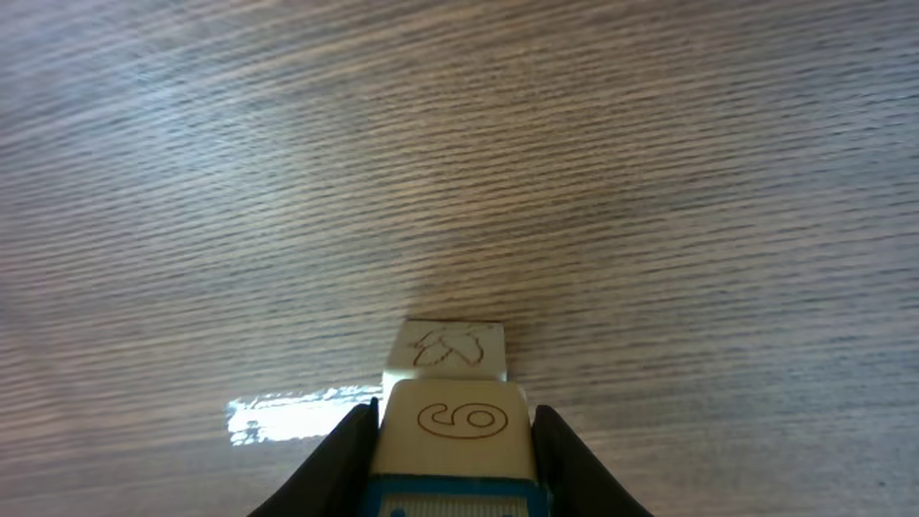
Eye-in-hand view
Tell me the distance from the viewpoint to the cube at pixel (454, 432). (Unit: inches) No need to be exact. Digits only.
3

